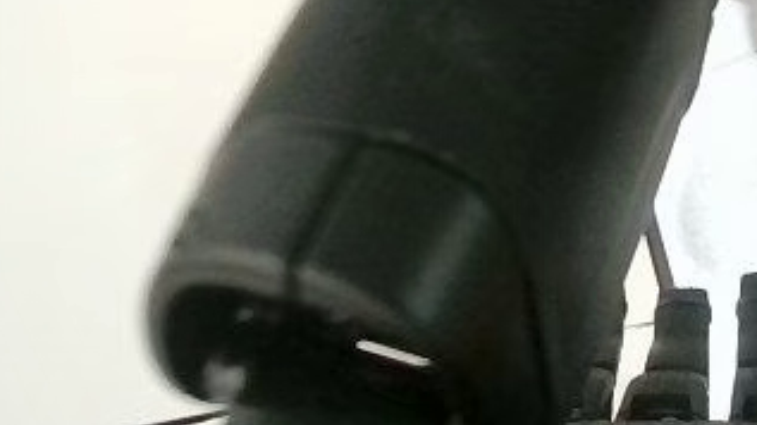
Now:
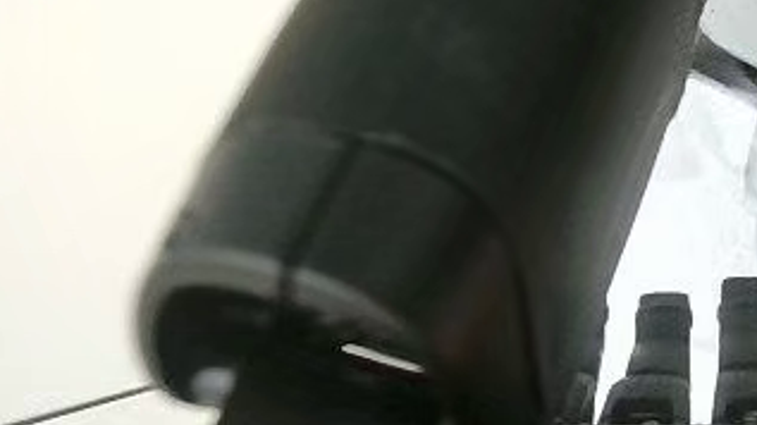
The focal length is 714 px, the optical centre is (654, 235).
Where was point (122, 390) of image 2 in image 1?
hidden
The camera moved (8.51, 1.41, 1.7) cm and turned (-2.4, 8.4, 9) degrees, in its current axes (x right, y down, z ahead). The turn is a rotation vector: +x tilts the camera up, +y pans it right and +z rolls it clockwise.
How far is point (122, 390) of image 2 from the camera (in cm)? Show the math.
Same point in image 1: hidden, so can't triangulate
Estimated depth ≈ 32.7 cm
